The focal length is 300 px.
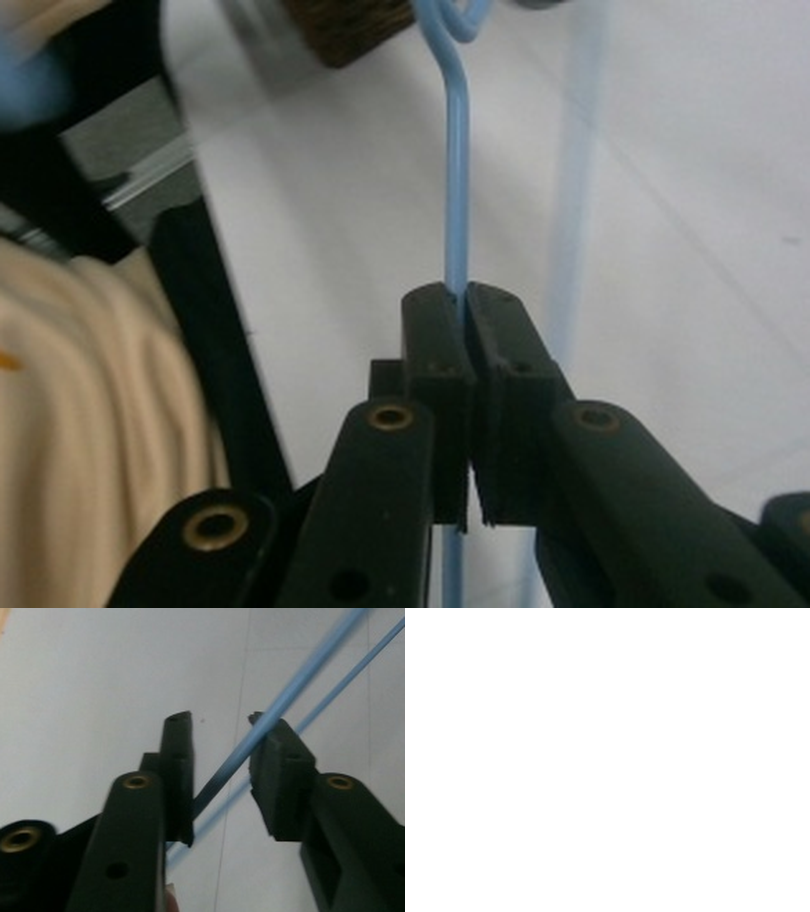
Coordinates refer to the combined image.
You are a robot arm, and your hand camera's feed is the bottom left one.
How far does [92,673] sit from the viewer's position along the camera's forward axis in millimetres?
292

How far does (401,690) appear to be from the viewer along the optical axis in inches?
8.08

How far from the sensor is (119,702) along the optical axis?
0.271m

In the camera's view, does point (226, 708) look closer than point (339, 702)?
No

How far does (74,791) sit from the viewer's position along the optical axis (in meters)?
0.256

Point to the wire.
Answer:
[316,657]

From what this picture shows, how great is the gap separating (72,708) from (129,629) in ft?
0.313

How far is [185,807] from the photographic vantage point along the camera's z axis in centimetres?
8.9

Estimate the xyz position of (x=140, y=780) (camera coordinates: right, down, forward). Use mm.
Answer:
(-17, 6, 82)

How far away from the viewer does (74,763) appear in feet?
0.868

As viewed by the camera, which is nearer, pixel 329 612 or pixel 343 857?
pixel 343 857

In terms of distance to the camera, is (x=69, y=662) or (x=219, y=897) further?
(x=69, y=662)

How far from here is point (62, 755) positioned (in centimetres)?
27.1

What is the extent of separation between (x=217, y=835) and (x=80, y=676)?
0.679ft

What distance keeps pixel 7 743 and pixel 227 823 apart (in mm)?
236

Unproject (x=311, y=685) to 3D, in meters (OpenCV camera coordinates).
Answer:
(0.081, -0.055, 0.224)

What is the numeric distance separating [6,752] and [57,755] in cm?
6.4

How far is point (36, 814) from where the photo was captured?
0.259 metres
